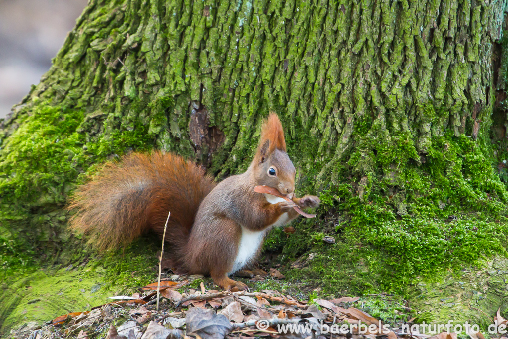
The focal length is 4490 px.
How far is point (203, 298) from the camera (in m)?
5.670
